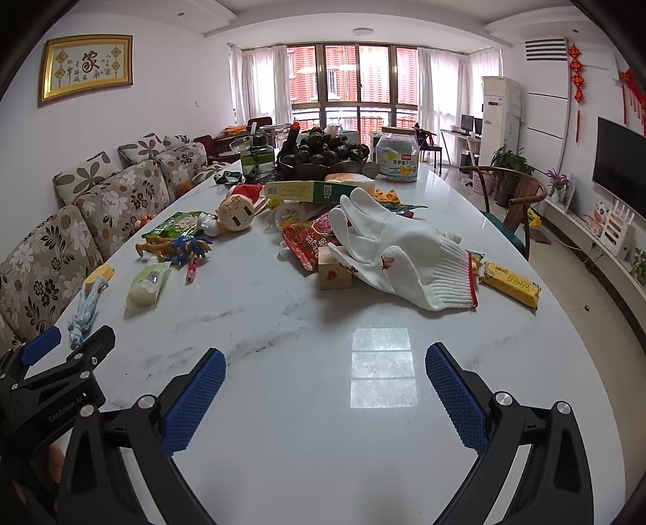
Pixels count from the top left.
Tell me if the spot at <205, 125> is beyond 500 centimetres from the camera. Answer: no
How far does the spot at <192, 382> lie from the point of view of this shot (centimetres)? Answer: 8.0
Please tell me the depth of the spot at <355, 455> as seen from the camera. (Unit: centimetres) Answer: 13.4
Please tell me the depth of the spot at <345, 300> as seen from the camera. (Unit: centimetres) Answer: 25.5
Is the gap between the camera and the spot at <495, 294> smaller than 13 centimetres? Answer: no
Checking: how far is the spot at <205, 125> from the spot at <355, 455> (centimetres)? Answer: 332.7
